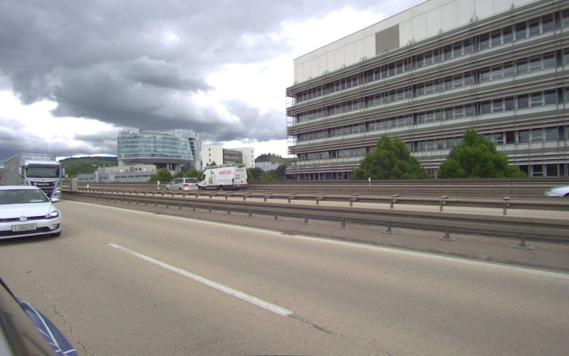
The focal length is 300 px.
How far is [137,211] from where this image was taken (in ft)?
50.6

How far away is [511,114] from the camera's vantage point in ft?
122

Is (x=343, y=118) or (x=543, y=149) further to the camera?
(x=343, y=118)

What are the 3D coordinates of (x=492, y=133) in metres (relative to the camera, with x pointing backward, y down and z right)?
(-39.16, -5.59, 28.16)

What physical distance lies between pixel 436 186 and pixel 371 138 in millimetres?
32153

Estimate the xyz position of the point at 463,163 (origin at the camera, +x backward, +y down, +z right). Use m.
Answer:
(-25.69, -1.19, 15.92)

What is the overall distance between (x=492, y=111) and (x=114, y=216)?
1774 inches

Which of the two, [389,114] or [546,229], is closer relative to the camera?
[546,229]

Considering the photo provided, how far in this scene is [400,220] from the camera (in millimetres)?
6879

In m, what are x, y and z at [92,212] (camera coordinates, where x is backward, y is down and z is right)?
(-15.08, 1.77, -9.60)

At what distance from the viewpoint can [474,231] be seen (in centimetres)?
661

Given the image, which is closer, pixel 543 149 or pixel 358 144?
pixel 543 149

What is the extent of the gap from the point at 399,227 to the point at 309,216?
3154 mm

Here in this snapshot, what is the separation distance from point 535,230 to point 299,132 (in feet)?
192

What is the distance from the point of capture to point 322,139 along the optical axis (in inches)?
2372

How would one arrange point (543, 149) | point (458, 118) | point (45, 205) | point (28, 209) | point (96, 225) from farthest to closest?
point (458, 118)
point (543, 149)
point (96, 225)
point (45, 205)
point (28, 209)

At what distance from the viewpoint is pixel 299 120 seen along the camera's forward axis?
6493 centimetres

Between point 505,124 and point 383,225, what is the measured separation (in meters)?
39.2

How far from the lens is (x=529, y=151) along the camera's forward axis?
3539 cm

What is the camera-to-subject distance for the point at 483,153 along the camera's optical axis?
24.5 m

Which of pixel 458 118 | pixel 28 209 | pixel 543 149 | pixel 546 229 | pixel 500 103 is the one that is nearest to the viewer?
pixel 546 229

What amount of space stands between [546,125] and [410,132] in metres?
15.7

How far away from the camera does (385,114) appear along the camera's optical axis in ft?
164
